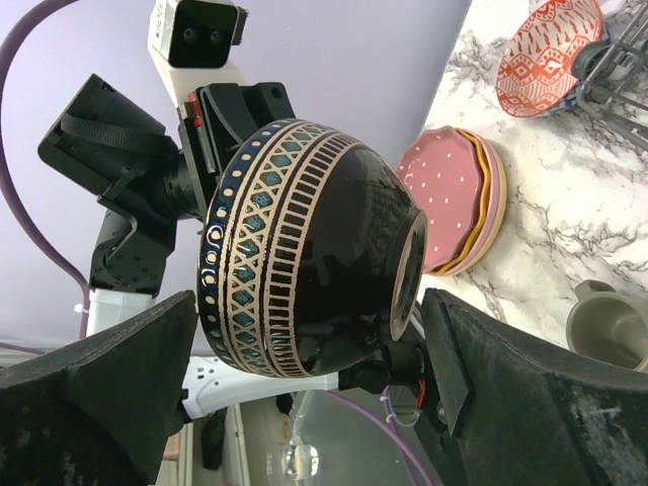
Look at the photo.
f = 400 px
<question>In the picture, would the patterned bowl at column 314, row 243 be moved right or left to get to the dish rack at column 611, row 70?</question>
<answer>right</answer>
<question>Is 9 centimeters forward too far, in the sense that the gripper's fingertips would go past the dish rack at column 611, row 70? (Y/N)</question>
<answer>N</answer>
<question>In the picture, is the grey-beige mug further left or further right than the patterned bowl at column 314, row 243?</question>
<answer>right</answer>
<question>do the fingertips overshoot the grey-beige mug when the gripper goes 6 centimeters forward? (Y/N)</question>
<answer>N</answer>
